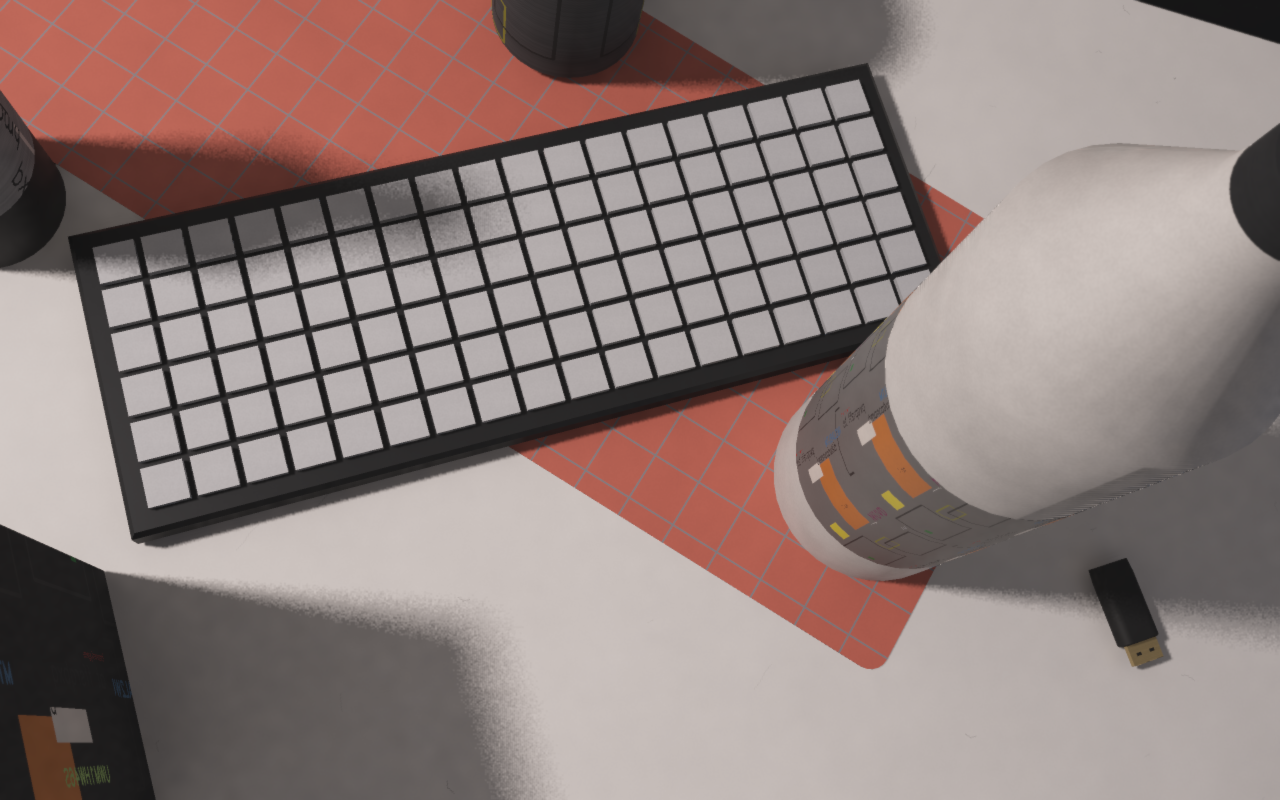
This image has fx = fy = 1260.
Input: Estimate how far from the lens the keyboard at column 493, row 295 is. (in cm)
Output: 53.2
Input: The plug at column 1126, row 611 — depth in cm?
Output: 53.5
Input: Tell me the distance from the camera to the point at column 116, row 745. (in cm)
Output: 44.7
Input: How far does the camera sit from the point at column 335, row 224 in cm?
Output: 52.8
Input: Which is closer to where the photo was taken from, the point at column 854, row 403 or the point at column 599, row 27?
Output: point at column 854, row 403
Input: How far would I have to move to get from the plug at column 1126, row 611 to the point at column 205, row 251 in a straight line in cm?
Output: 41.3
Input: Between the point at column 287, row 500 and the point at column 1218, row 223, which is at greater depth?
Output: point at column 287, row 500
Input: 40 cm: is the point at column 205, row 251 farther than that from the camera?
Output: Yes.
